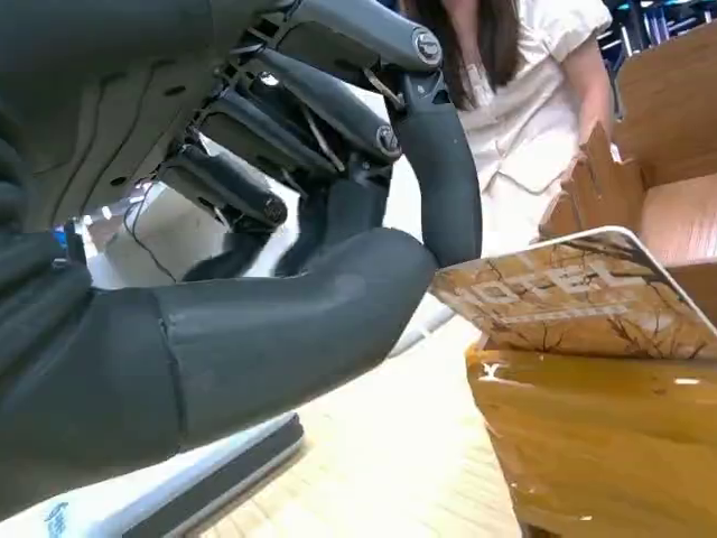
1. How far is pixel x=523, y=231 from where the picture was taken?
a) 14.8 in
b) 141.6 in
c) 66.7 in
d) 31.4 in
d) 31.4 in
2. Where along the depth axis is pixel x=570, y=253, counting from the camera?
a) 1.9 in
b) 3.3 in
b) 3.3 in
3. Which one is more in the foreground, pixel x=698, y=351 or pixel x=659, y=118?
a) pixel x=659, y=118
b) pixel x=698, y=351
b) pixel x=698, y=351
4. Is pixel x=553, y=419 at less than 2.3 in from the camera?
a) No
b) Yes
a) No
5. How much distance separates the camera from pixel x=642, y=160?
a) 8.0 in
b) 4.6 in
a) 8.0 in
6. What's the distance to pixel x=421, y=325 from the camera position?
a) 4.2 in
b) 2.3 in
c) 14.3 in
d) 7.8 in
c) 14.3 in
